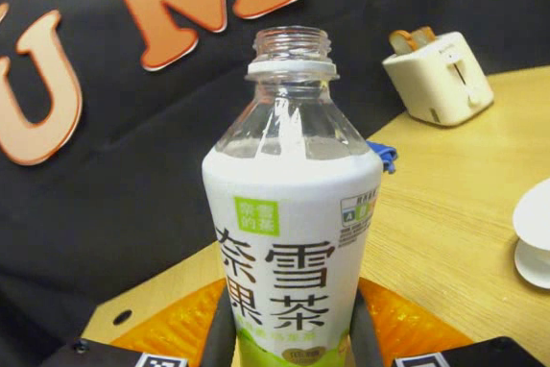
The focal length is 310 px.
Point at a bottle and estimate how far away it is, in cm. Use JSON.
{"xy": [291, 165], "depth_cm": 7.7}
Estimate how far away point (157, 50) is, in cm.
51.9
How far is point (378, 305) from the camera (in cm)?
10.2
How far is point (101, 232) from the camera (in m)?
0.530
